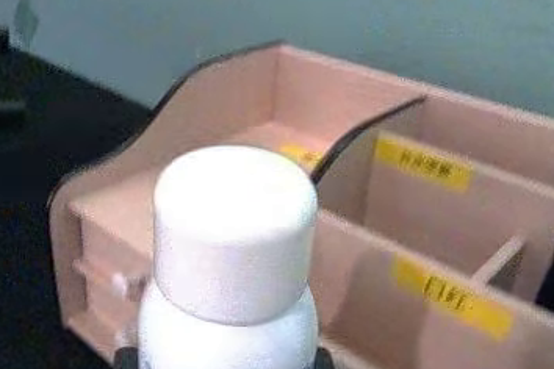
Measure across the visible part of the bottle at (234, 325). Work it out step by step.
Real size ≈ 3.8 cm
Edges: (138, 325), (315, 325)
Size in pixels = 315 − 138 = 177 px
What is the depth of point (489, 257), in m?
0.293
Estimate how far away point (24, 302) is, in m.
0.386
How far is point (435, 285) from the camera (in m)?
0.249
